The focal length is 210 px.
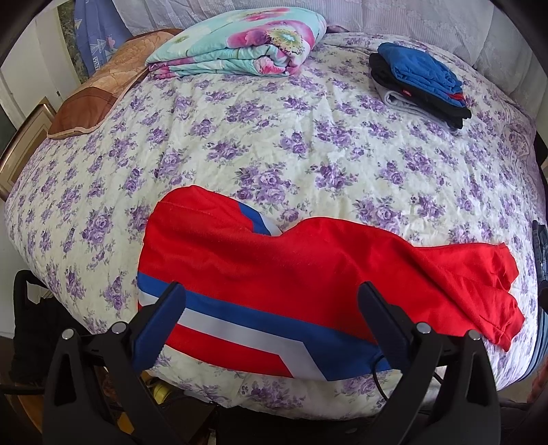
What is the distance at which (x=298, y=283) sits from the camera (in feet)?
0.592

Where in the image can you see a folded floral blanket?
[240, 41]

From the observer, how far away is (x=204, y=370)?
0.550 feet

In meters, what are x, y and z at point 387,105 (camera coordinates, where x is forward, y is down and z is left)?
(0.353, -0.261, -0.254)

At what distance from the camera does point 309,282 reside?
181 millimetres

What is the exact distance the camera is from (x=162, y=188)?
0.256 m

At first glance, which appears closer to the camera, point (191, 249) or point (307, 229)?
point (191, 249)

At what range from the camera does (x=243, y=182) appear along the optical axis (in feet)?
0.841

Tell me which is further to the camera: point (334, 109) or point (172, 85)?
point (172, 85)

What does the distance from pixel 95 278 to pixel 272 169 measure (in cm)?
27.8

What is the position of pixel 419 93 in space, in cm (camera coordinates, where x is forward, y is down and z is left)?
(29.5, -28.0, -31.4)

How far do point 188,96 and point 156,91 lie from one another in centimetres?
13.8

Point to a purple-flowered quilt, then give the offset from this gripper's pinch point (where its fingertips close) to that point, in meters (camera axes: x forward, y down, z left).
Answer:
[274,144], offset (0.155, -0.151, -0.005)

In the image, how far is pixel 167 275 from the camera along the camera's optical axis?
0.168 meters

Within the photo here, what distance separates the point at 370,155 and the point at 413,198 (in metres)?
0.093

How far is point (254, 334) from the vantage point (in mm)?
171

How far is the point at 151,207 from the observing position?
0.243 meters

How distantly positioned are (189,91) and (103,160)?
0.229 m

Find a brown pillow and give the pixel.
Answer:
(92, 103)

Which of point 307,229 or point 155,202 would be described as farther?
point 155,202
